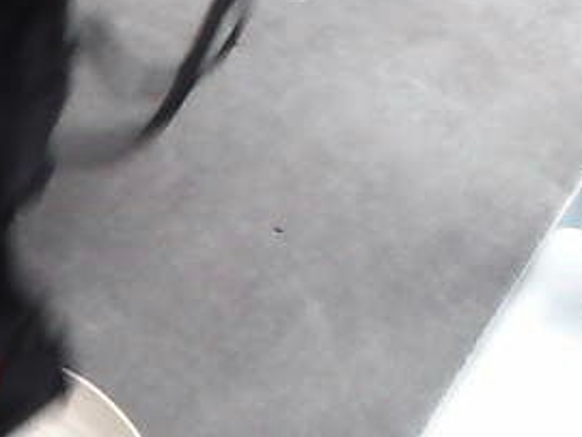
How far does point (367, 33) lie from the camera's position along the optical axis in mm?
740

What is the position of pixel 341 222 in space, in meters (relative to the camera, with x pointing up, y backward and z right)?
(-0.003, -0.573, 0.030)

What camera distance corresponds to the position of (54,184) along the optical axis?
0.545 meters

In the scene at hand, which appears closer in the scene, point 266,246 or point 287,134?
point 266,246

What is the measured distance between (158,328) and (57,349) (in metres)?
0.181

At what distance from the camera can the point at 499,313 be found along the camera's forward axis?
0.543 m

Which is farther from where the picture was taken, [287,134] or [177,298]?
[287,134]

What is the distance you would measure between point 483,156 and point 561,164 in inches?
2.20

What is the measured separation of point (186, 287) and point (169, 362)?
0.052 metres

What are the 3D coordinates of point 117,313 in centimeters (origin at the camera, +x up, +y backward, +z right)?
(-4.7, -48.6, -8.7)

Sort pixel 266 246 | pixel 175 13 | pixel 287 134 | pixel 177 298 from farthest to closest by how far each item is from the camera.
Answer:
pixel 175 13
pixel 287 134
pixel 266 246
pixel 177 298

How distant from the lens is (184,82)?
2.103ft

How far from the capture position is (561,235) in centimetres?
61.3

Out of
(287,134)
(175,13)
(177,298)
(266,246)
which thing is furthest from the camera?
(175,13)

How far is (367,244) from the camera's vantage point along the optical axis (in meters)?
0.565

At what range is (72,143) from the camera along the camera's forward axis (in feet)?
1.883

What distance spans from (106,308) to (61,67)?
22.9 cm

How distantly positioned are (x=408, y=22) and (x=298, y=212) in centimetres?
25.7

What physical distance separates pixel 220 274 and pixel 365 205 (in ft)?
0.372

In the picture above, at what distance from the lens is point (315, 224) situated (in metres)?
0.568

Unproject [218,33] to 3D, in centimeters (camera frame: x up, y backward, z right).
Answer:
(13.0, -69.2, -5.1)

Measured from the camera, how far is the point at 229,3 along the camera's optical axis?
2.361ft
